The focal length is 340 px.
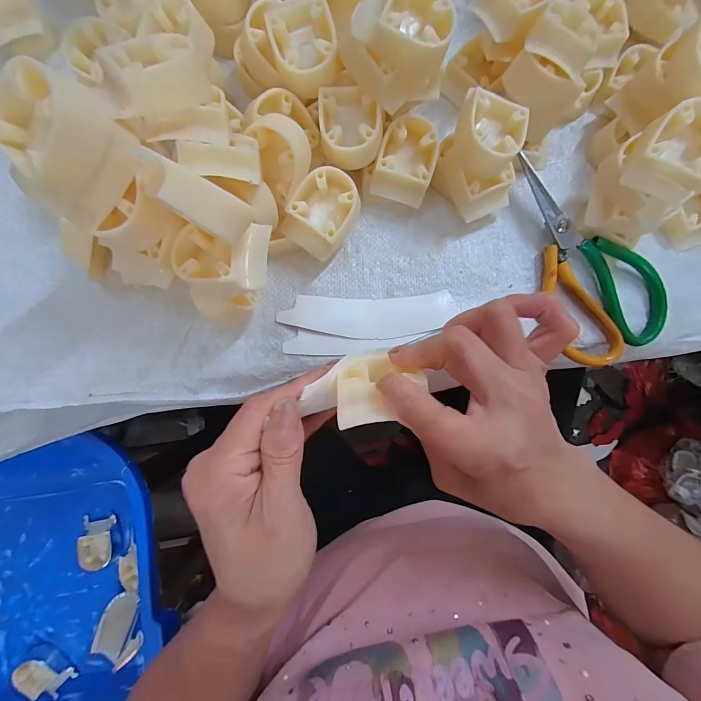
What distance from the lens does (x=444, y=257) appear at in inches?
11.55

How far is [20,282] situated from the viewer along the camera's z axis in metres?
0.278

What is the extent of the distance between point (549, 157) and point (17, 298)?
47.6cm

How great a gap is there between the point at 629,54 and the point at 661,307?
233 millimetres

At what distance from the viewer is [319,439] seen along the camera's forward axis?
363 mm

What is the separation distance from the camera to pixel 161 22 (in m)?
0.250

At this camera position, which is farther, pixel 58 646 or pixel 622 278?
pixel 58 646

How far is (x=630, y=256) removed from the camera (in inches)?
11.40

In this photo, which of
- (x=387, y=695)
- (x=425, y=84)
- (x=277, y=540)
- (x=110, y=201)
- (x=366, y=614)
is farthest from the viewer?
(x=425, y=84)

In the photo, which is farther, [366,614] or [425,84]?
[425,84]

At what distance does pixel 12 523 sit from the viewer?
48.4cm

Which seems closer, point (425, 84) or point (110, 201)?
point (110, 201)

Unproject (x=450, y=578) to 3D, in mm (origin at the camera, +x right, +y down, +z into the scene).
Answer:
(71, 162, 239)

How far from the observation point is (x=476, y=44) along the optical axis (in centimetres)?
29.9

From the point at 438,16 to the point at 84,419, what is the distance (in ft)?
1.371

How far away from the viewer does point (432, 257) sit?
0.293 meters

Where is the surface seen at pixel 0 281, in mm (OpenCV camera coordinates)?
(-284, -56, 273)

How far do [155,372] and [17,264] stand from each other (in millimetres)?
149

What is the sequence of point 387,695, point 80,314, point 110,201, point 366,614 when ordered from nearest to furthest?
point 387,695
point 110,201
point 366,614
point 80,314

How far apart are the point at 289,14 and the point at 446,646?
1.366ft

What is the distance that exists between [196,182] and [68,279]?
20.3cm

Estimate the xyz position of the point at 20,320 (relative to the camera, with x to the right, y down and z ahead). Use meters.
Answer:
(-0.266, -0.024, 0.272)

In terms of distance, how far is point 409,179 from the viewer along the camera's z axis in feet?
0.890
